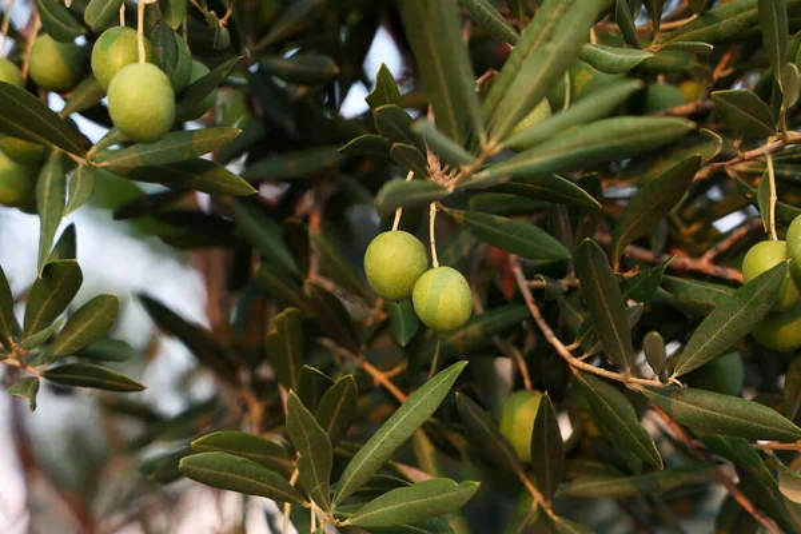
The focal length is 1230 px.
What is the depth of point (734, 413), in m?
0.368
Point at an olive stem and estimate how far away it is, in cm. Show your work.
Pixel: (770, 198)
Edge pixels: (769, 154), (774, 240)
Span in pixels = √((774 − 769)² + (240 − 154)²) = 86 px
Physical span ≈ 2.7 cm
Distance = focal length × physical span ÷ span in pixels = 1230 × 2.7 ÷ 86 = 38.6 cm
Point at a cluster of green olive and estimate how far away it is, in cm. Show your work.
Pixel: (418, 281)
Edge pixels: (370, 243), (469, 319)
Span in pixels = √((469 − 370)² + (319 − 243)²) = 125 px
Physical span ≈ 3.7 cm
Distance = focal length × physical span ÷ span in pixels = 1230 × 3.7 ÷ 125 = 36.4 cm
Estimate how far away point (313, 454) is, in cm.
36.5
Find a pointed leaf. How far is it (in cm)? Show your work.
Pixel: (395, 431)
Edge pixels: (334, 502), (461, 362)
Span in pixels = √((461 − 334)² + (502 − 362)²) = 189 px
Physical span ≈ 5.6 cm
Distance = focal length × physical span ÷ span in pixels = 1230 × 5.6 ÷ 189 = 36.4 cm
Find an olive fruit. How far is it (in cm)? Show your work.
Pixel: (142, 102)
Edge pixels: (134, 63), (150, 142)
Span in pixels = √((150 − 134)² + (142 − 63)²) = 81 px
Physical span ≈ 2.3 cm
Distance = focal length × physical span ÷ span in pixels = 1230 × 2.3 ÷ 81 = 34.9 cm
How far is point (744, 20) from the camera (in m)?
0.395
